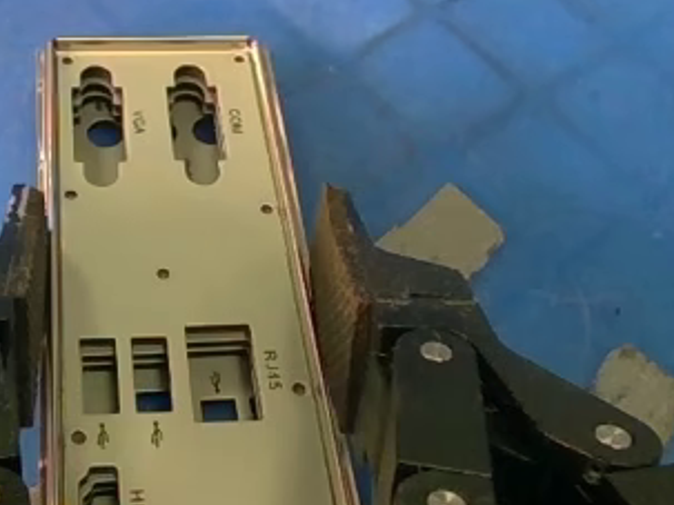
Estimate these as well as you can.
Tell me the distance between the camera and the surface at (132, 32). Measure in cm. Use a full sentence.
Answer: In this image, the depth of the surface at (132, 32) is roughly 22.8 cm.
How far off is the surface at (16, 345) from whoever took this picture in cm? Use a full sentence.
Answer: The surface at (16, 345) lies at roughly 12.7 cm from the camera.
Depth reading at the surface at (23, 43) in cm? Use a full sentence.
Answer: The surface at (23, 43) lies at roughly 22.1 cm from the camera.
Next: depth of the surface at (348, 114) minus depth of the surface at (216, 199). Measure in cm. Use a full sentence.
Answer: Depth-wise, the surface at (348, 114) exceeds the surface at (216, 199) by 4.7 cm.
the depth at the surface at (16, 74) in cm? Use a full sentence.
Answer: The camera sees the surface at (16, 74) at a depth of 21.5 cm.
